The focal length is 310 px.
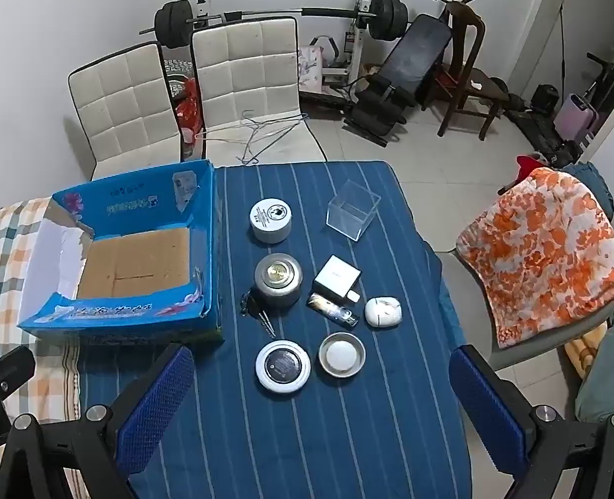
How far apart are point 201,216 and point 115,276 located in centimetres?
18.3

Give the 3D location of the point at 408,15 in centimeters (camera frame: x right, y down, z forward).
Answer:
(74.8, -179.5, 174.1)

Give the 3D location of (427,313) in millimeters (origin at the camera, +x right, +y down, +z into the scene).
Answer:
(176, 93, 421)

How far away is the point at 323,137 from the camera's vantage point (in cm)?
173.9

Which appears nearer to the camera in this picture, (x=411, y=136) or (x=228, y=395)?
(x=228, y=395)

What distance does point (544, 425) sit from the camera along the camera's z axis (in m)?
0.056

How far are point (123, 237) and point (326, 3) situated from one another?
211.5cm

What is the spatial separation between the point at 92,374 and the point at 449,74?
2366 mm

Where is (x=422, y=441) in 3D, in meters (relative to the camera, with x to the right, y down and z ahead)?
(0.148, 0.249, 0.321)

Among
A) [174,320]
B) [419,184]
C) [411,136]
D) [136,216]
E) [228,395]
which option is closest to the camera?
[174,320]

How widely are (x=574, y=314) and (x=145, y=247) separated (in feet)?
2.663

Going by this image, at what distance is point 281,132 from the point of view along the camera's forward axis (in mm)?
1087

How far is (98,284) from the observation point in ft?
1.373

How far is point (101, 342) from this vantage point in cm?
34.2

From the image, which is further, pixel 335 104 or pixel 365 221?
pixel 335 104

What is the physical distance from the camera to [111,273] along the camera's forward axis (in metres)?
0.429

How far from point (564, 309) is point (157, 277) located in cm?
76.7

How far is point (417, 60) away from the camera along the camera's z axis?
1553 millimetres

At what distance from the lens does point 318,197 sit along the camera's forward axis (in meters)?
0.529

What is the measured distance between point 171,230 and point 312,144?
0.718 metres

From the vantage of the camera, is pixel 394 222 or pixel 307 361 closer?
pixel 307 361

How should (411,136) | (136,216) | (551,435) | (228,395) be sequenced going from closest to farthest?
1. (551,435)
2. (228,395)
3. (136,216)
4. (411,136)

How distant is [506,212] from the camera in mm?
657
